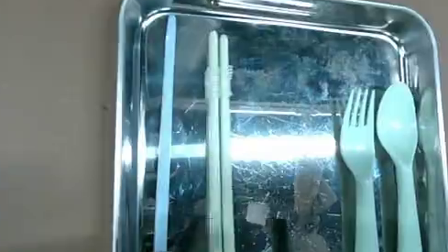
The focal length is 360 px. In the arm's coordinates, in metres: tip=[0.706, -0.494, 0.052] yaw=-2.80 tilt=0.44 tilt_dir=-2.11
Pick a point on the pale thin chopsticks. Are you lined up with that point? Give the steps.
Pale thin chopsticks: pixel (218, 170)
Going straight down, the gripper lands at: (217, 223)
Gap right in the picture ≈ 0.000 m
Gap up in the picture ≈ 0.029 m
Picture right, in the arm's axes = (cos(yaw), sin(yaw)) = (cos(-2.80), sin(-2.80)) = (-0.942, -0.335)
Picture up, in the arm's axes = (-sin(yaw), cos(yaw)) = (0.335, -0.942)
Move = gap right × picture right + gap up × picture up = 0.000 × (-0.942, -0.335) + 0.029 × (0.335, -0.942) = (0.010, -0.027) m
Goal = tip + move = (0.706, -0.494) + (0.010, -0.027) = (0.716, -0.521) m
Distance to move = √(0.010² + (-0.027)²) = 0.029 m
Lined up (within 0.02 m)? 0.029 ≥ 0.02, so no
